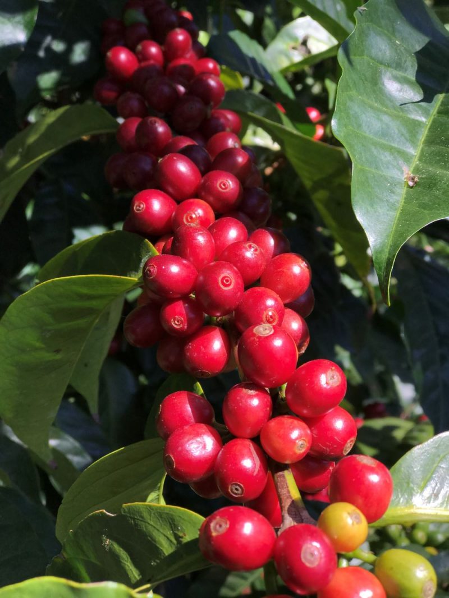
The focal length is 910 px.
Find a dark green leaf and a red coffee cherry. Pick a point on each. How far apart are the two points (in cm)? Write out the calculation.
Dark green leaf: at (132, 546), depth ≈ 20.2 cm
Red coffee cherry: at (237, 538), depth ≈ 18.3 cm
Offset in the image plane ≈ 2.4 cm
Depth offset = 20.2 - 18.3 = 1.9 cm
Straight-line distance = √(offset in the image plane² + depth offset²) = √(2.4² + 1.9²) = 3.1 cm
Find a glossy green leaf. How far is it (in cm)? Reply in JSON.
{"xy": [317, 179], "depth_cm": 31.7}
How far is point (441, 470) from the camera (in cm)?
22.1
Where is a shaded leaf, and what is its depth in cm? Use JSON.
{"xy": [114, 483], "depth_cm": 23.6}
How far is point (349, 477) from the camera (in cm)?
19.8
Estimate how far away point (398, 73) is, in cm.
25.5
